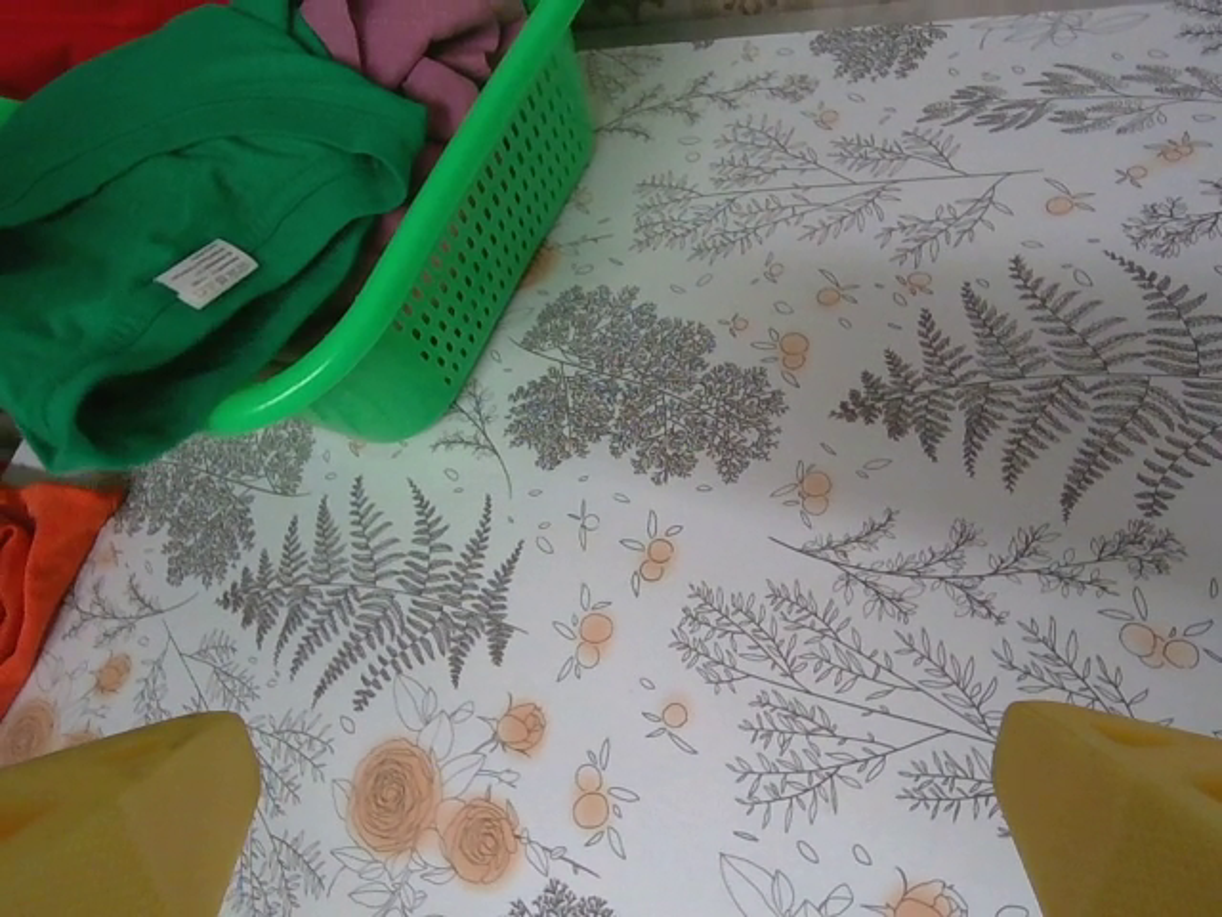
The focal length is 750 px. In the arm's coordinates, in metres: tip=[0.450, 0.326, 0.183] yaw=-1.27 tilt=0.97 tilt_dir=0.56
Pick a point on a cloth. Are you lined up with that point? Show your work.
Cloth: at (205, 132)
Spot straight below the gripper: (812, 800)
Offset right in the image ≈ -0.180 m
Offset up in the image ≈ 0.235 m
Image right, in the arm's axes = (cos(yaw), sin(yaw)) = (cos(-1.27), sin(-1.27)) = (0.296, -0.955)
Image up, in the arm's axes = (-sin(yaw), cos(yaw)) = (0.955, 0.296)
Move = offset right * image right + offset up * image up = -0.180 * (0.296, -0.955) + 0.235 * (0.955, 0.296) = (0.171, 0.241) m
Goal = tip + move = (0.450, 0.326) + (0.171, 0.241) = (0.621, 0.567) m
Distance to move = sqrt(0.171^2 + 0.241^2) = 0.296 m
Lined up (within 0.02 m)? 0.296 >= 0.02, so no
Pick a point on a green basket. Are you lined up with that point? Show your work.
Green basket: at (379, 381)
Spot straight below the gripper: (812, 800)
Offset right in the image ≈ -0.133 m
Offset up in the image ≈ 0.148 m
Image right, in the arm's axes = (cos(yaw), sin(yaw)) = (cos(-1.27), sin(-1.27)) = (0.296, -0.955)
Image up, in the arm's axes = (-sin(yaw), cos(yaw)) = (0.955, 0.296)
Move = offset right * image right + offset up * image up = -0.133 * (0.296, -0.955) + 0.148 * (0.955, 0.296) = (0.102, 0.171) m
Goal = tip + move = (0.450, 0.326) + (0.102, 0.171) = (0.552, 0.497) m
Distance to move = sqrt(0.102^2 + 0.171^2) = 0.199 m
Lined up (within 0.02 m)? 0.199 >= 0.02, so no
